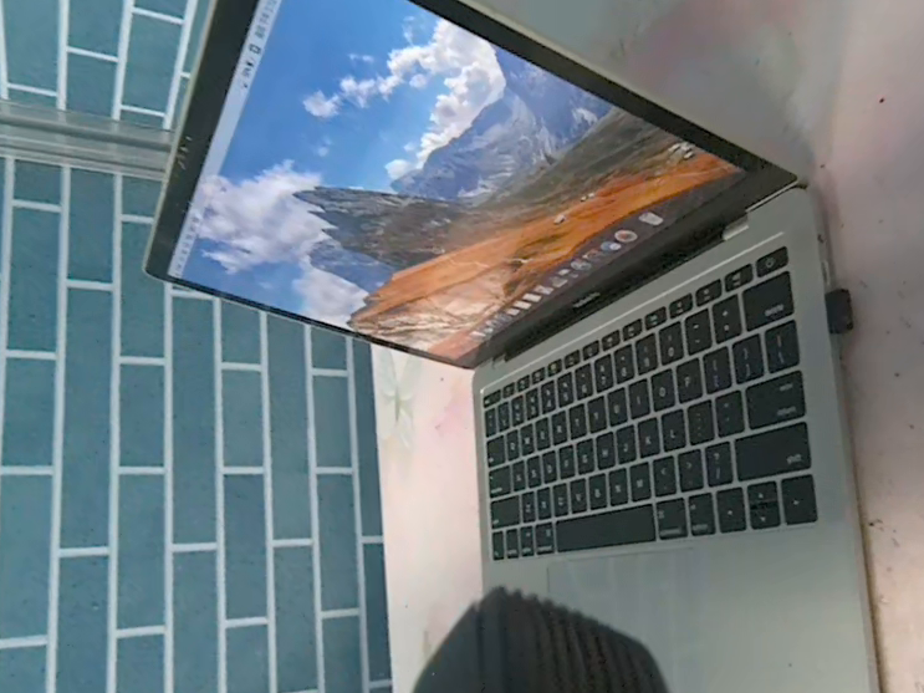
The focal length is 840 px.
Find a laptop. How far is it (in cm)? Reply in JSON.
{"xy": [428, 188], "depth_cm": 34.7}
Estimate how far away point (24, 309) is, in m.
0.693
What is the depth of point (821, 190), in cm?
32.6
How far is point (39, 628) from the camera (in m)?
0.640
